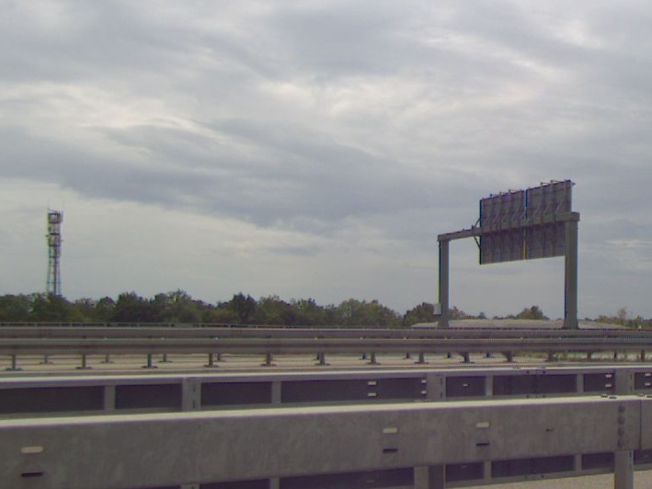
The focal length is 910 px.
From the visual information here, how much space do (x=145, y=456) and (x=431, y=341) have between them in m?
14.4

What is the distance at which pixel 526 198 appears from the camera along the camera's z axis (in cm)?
5320

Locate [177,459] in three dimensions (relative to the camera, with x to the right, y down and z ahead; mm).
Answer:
(-1383, 1976, 8886)

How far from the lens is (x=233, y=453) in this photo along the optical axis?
9161 millimetres

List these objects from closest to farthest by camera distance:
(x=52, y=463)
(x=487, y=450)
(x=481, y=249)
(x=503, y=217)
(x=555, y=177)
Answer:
(x=487, y=450) → (x=52, y=463) → (x=555, y=177) → (x=503, y=217) → (x=481, y=249)

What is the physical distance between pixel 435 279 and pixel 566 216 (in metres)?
15.0

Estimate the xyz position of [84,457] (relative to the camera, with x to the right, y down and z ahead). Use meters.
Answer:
(-2.25, 1.95, 8.95)

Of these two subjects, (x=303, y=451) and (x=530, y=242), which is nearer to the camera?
(x=303, y=451)

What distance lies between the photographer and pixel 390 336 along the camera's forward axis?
22.4 m

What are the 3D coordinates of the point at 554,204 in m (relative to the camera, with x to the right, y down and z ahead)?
(13.06, -2.27, 50.25)

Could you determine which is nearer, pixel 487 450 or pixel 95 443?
pixel 487 450

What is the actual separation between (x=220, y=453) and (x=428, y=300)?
2088 inches

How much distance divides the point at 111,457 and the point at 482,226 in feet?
163

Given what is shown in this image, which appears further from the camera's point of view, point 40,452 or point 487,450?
point 40,452

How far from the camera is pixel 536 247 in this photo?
51762 millimetres

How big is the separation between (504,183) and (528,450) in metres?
53.4

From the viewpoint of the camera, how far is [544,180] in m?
51.5

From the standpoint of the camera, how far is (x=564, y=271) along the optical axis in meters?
48.1

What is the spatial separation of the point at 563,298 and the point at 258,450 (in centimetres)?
4108

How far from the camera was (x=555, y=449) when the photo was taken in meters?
2.99

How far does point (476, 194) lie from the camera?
191 ft

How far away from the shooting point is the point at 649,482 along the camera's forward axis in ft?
25.0

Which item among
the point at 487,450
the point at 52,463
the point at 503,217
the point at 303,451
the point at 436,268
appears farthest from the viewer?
the point at 436,268
